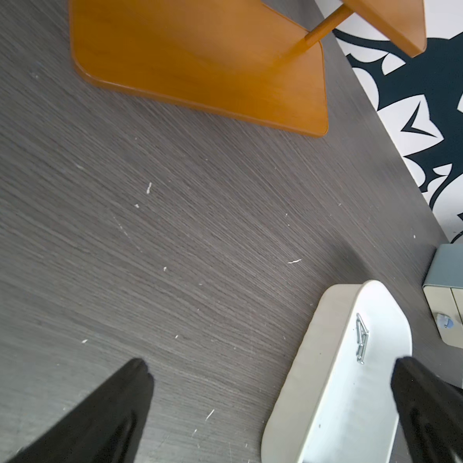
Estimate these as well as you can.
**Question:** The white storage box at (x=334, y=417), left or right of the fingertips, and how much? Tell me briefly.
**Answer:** Just about 9.7 cm to the right.

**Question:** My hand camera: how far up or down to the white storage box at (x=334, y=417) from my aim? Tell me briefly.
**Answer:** Estimate: 28.8 cm down.

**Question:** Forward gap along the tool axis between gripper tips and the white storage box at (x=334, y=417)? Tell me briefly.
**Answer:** Estimated 14.6 cm.

